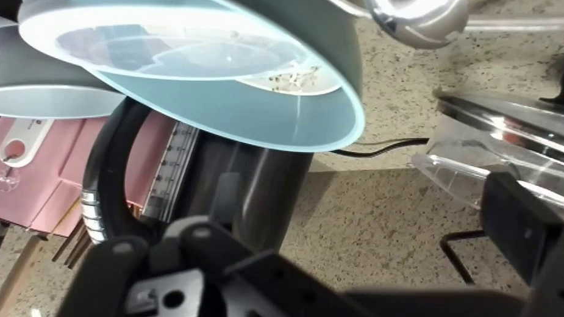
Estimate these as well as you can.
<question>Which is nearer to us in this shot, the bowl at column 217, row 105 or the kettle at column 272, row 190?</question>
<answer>The bowl</answer>
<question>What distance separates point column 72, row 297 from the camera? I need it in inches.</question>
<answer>About 3.6 in</answer>
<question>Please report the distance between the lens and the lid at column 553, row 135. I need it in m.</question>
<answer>About 0.230 m</answer>
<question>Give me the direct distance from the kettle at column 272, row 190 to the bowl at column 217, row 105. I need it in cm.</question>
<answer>About 11.1 cm</answer>
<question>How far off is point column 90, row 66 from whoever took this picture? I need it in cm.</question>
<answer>About 31.7 cm</answer>
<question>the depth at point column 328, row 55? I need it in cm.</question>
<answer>About 21.3 cm</answer>
